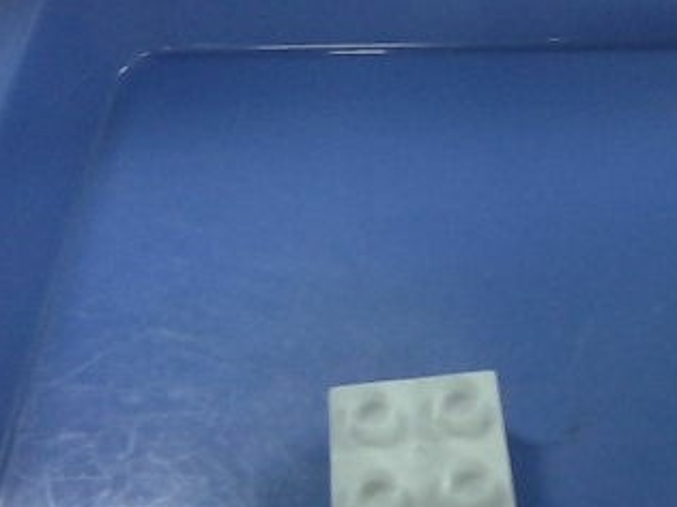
How far off is the surface at [48, 364] from whoever took this picture? 229 mm
What's the z-distance of the surface at [192, 392] from the camera? 219 mm
What's the distance to the surface at [31, 82] from the camera position? 251 mm
Of the surface at [130, 9] and the surface at [258, 297], which has the smaller depth? The surface at [258, 297]
Out of the surface at [228, 209] and the surface at [224, 471], which is closer in? The surface at [224, 471]
